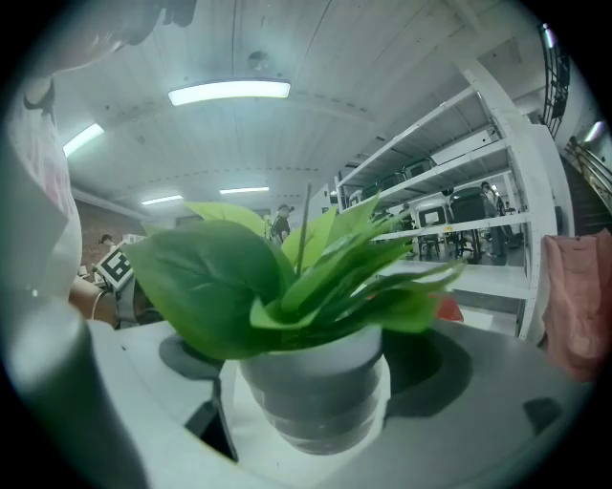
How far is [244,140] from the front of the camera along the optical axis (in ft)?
6.635

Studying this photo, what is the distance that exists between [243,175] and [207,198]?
172.1 centimetres

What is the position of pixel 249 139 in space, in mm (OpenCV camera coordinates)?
(-942, -1720, 2024)

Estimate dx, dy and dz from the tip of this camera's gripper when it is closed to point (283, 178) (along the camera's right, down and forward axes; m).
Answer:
(-0.565, -1.739, 3.455)

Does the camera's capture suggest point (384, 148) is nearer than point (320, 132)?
Yes

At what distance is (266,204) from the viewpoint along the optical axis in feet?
15.633

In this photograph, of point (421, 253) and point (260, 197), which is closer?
point (421, 253)

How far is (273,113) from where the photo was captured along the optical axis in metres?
1.559

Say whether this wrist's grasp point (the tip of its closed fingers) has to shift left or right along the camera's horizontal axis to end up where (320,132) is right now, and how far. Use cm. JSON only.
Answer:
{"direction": "right", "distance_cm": 26.7}

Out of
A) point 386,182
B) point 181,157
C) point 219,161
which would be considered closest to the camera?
point 386,182

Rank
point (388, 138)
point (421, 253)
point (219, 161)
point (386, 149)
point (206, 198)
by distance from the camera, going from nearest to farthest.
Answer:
point (386, 149) → point (219, 161) → point (421, 253) → point (206, 198) → point (388, 138)

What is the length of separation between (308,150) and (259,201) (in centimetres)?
275.9

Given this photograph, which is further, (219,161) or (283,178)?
(283,178)

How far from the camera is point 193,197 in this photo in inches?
139.75

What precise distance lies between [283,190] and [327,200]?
1.968 m

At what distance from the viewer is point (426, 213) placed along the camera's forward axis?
38.75 inches

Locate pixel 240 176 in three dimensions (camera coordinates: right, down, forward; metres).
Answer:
(-1.560, -1.596, 3.117)

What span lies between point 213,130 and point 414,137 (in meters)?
2.541

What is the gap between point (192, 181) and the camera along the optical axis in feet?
9.230

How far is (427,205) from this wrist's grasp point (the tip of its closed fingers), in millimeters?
1384

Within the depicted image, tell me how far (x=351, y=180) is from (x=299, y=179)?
7.260 feet

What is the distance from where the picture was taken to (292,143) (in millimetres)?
2308

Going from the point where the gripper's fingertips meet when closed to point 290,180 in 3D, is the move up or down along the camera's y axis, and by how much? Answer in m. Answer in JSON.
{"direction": "up", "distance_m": 1.746}

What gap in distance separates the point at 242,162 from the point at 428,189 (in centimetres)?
316.8

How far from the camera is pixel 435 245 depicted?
3.080 metres

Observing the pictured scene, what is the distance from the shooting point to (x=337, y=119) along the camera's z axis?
5.874 feet

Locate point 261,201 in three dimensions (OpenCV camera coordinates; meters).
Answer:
(-1.517, -1.434, 4.763)
